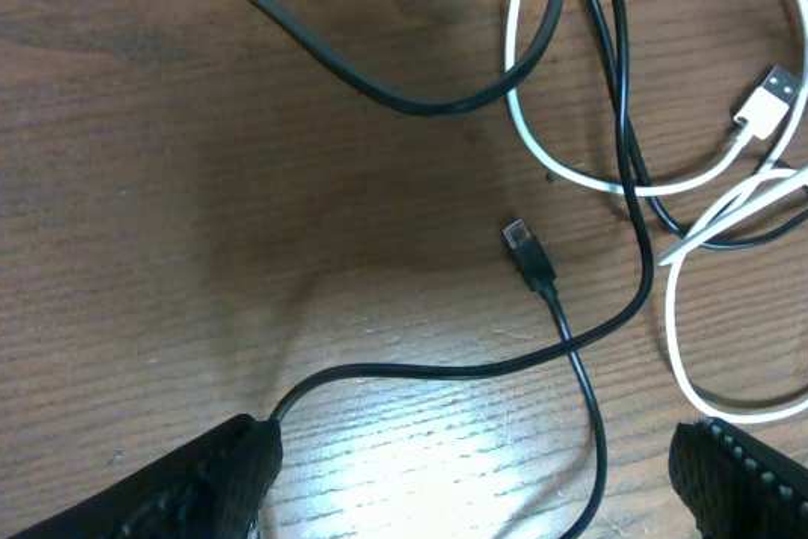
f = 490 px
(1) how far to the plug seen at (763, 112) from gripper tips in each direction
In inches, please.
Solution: 4.1 inches to the right, 1.8 inches up and 4.5 inches forward
